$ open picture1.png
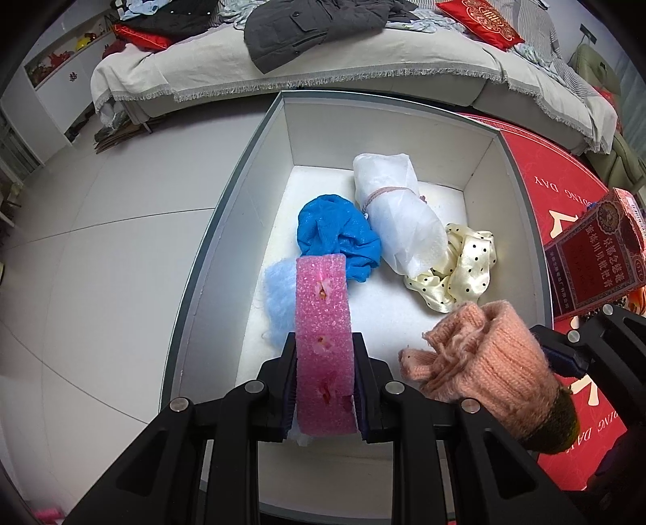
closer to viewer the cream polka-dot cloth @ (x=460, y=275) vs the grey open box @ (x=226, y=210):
the grey open box
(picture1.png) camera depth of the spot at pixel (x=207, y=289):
115 millimeters
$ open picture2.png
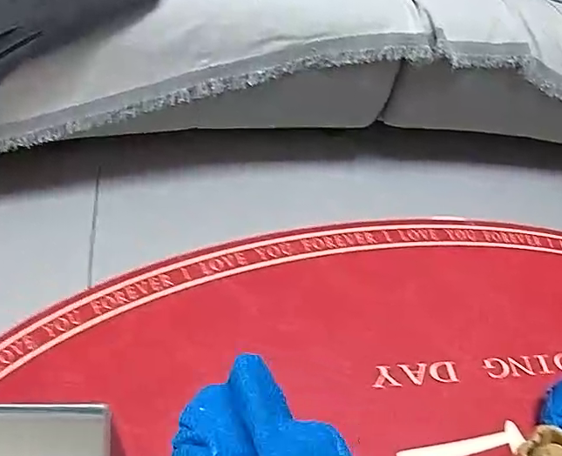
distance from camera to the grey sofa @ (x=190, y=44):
906 millimeters
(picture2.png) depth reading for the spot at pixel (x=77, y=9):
793 millimeters
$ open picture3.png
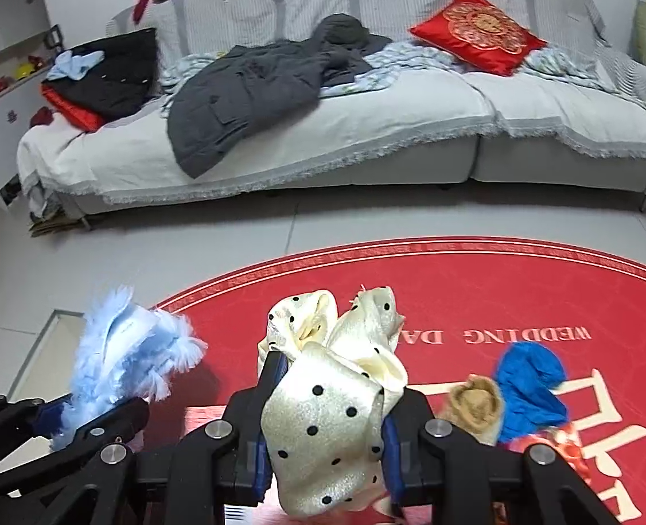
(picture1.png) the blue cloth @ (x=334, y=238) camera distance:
148 millimeters
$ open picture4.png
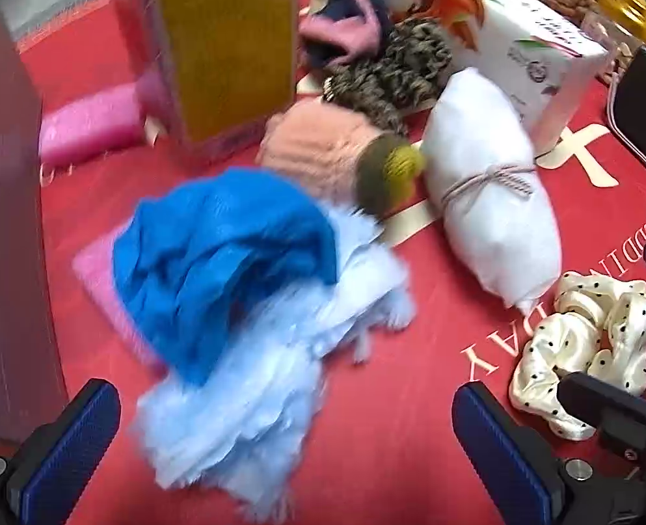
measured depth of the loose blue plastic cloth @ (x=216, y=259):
106 millimeters
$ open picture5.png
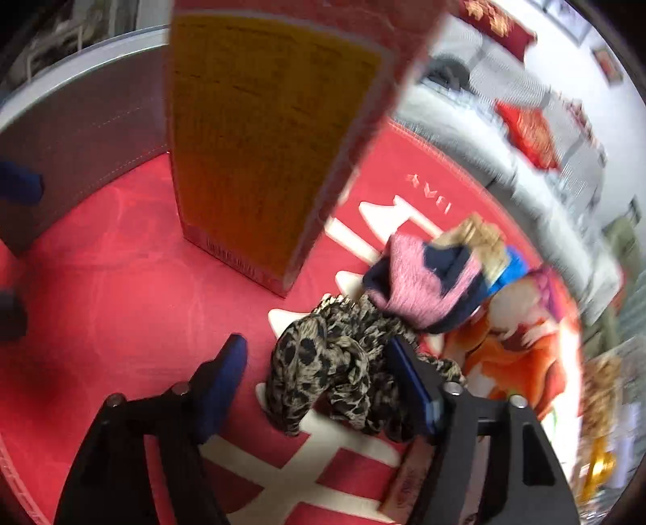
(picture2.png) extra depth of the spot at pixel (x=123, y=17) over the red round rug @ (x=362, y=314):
448 millimeters
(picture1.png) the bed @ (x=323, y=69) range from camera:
694 millimeters
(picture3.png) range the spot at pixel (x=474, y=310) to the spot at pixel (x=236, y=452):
348 millimeters
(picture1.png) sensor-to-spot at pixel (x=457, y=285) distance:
160 millimeters
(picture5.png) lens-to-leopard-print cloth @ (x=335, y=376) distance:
100 millimeters
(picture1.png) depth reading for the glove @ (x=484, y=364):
65 millimeters
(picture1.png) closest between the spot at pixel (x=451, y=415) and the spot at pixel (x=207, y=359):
the spot at pixel (x=451, y=415)
